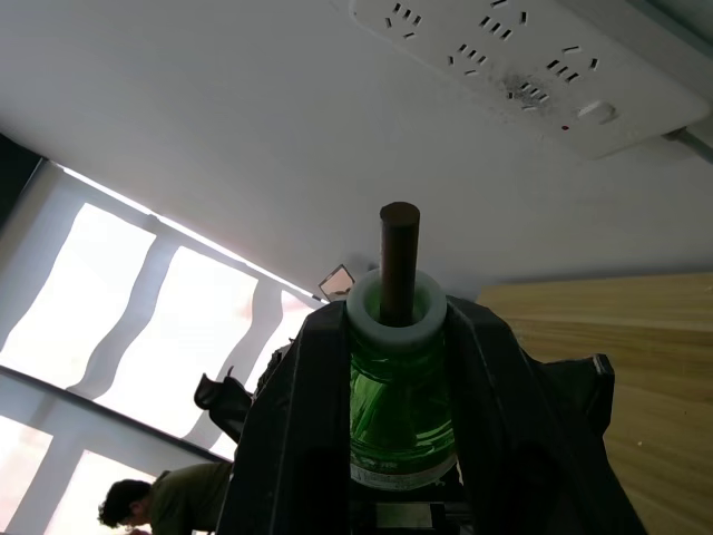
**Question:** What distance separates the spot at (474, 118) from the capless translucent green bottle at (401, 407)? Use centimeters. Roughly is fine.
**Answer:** about 29 centimeters

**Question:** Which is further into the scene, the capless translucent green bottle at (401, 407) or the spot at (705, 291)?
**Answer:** the spot at (705, 291)

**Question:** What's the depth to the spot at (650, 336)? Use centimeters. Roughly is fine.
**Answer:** about 39 centimeters

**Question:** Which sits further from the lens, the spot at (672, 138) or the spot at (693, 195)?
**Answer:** the spot at (693, 195)

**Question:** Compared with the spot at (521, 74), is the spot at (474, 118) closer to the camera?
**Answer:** nope

